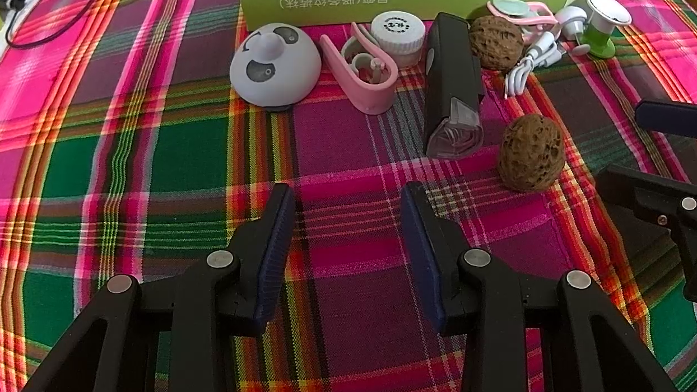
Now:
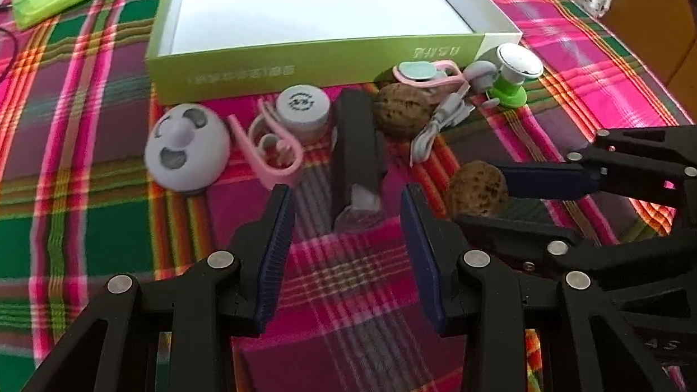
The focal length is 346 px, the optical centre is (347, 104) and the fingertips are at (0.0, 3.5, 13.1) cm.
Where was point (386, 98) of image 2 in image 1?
[482, 28]
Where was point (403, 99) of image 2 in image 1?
[498, 29]
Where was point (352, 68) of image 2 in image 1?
[446, 1]
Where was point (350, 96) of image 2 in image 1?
[447, 20]
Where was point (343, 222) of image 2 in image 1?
[437, 143]
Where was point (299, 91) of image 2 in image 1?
[394, 15]
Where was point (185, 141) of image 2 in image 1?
[274, 54]
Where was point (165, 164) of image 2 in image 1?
[250, 77]
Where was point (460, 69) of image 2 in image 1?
[552, 12]
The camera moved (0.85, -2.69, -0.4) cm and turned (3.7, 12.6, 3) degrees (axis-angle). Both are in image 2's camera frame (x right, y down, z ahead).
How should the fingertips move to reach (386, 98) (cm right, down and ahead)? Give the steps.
Same point in image 1: (482, 28)
Lens distortion: too large to triangulate
Depth ≈ 17.8 cm
Right of the camera = (x − centre x) × depth ÷ focal length = (386 − 347) × 17.8 ÷ 346 = 2.0 cm
Down from the camera = (y − centre y) × depth ÷ focal length = (98 − 104) × 17.8 ÷ 346 = -0.3 cm
From the fingertips = (right, down, depth) − fingertips = (2.0, -0.3, 17.8) − (0.0, 3.5, 13.1) = (2.0, -3.8, 4.7) cm
Between the fingers? no
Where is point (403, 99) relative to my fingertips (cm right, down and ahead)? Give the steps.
Same point in image 1: (498, 29)
Lens distortion: too large to triangulate
Depth ≈ 17.6 cm
Right of the camera = (x − centre x) × depth ÷ focal length = (403 − 347) × 17.6 ÷ 346 = 2.8 cm
Down from the camera = (y − centre y) × depth ÷ focal length = (99 − 104) × 17.6 ÷ 346 = -0.3 cm
From the fingertips = (right, down, depth) − fingertips = (2.8, -0.3, 17.6) − (0.0, 3.5, 13.1) = (2.8, -3.8, 4.5) cm
Between the fingers? no
